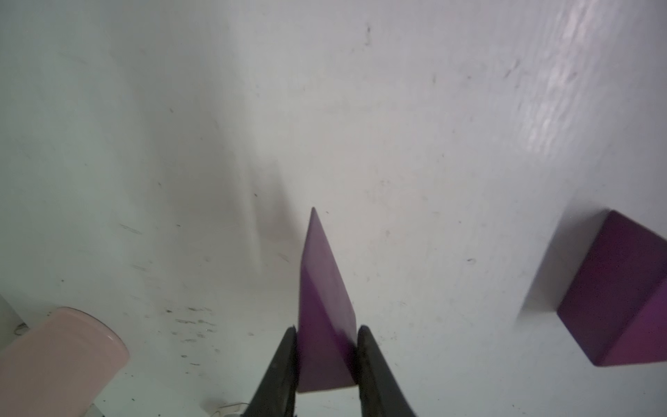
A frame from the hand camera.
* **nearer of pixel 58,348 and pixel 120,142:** pixel 120,142
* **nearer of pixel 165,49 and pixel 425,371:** pixel 165,49
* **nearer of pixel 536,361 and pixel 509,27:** pixel 509,27
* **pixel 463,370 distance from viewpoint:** 6.7in
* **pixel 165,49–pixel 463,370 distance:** 10.2in
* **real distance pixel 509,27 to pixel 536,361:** 7.2in
